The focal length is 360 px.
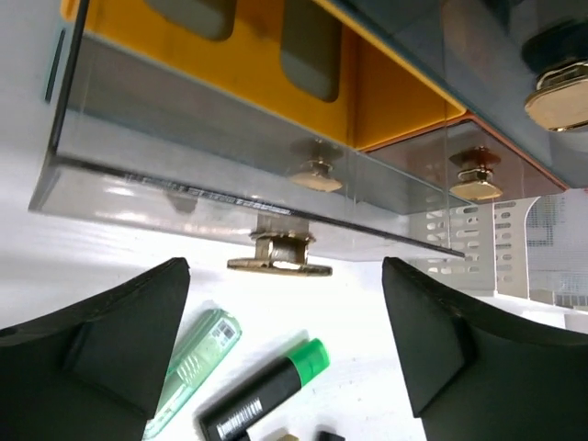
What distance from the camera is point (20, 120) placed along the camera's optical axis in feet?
0.61

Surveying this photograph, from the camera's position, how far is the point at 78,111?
199 mm

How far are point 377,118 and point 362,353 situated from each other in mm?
216

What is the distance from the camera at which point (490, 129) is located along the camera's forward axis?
189 mm

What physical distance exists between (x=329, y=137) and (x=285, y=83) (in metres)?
0.04

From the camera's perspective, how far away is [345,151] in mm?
230

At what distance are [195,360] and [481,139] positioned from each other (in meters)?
0.21

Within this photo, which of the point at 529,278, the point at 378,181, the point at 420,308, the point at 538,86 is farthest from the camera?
the point at 529,278

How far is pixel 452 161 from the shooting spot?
0.23m

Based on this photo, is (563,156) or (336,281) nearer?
(563,156)

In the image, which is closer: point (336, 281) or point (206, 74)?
point (206, 74)

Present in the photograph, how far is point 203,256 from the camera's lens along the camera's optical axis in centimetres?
24.3

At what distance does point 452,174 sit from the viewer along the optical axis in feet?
0.82

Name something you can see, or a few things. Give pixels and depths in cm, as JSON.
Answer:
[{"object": "mint-coloured pen", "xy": [191, 372], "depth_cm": 21.7}, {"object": "green highlighter", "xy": [267, 394], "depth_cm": 24.6}, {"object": "open drawer", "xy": [212, 129], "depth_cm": 21.0}]

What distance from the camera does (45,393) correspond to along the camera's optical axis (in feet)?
0.22

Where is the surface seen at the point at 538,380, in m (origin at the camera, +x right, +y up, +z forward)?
(0.036, -0.023, 0.053)

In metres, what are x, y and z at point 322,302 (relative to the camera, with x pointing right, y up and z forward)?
(0.022, -0.066, 0.307)

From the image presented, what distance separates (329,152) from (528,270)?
0.31 meters
